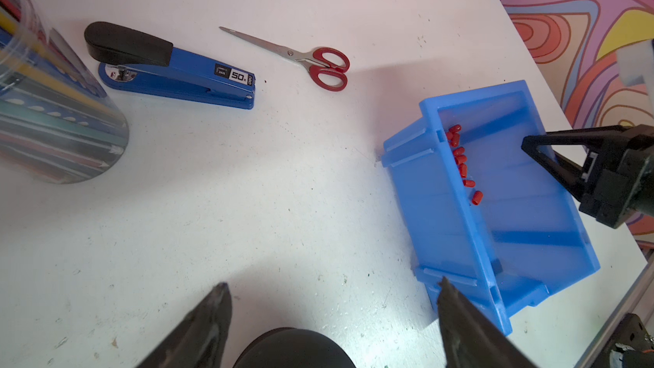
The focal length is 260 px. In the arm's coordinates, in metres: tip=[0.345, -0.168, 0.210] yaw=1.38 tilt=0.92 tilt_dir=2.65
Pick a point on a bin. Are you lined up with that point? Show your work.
Bin: pixel (441, 236)
Where the gripper would land if it went straight down: (261, 276)
Gap right in the picture ≈ 0.174 m
Gap up in the picture ≈ 0.036 m
Picture right, in the arm's axes = (cos(yaw), sin(yaw)) = (cos(1.38), sin(1.38)) = (0.190, 0.982)
Picture up, in the arm's axes = (-sin(yaw), cos(yaw)) = (-0.982, 0.190)
Move = gap right · picture right + gap up · picture up = 0.174 · (0.190, 0.982) + 0.036 · (-0.982, 0.190) = (-0.002, 0.178) m
New position = tip + move = (0.345, -0.168) + (-0.002, 0.178) = (0.343, 0.010) m
Distance to move = √((-0.002)² + 0.178²) = 0.178 m
Lined up (within 0.02 m)? 0.178 ≥ 0.02, so no
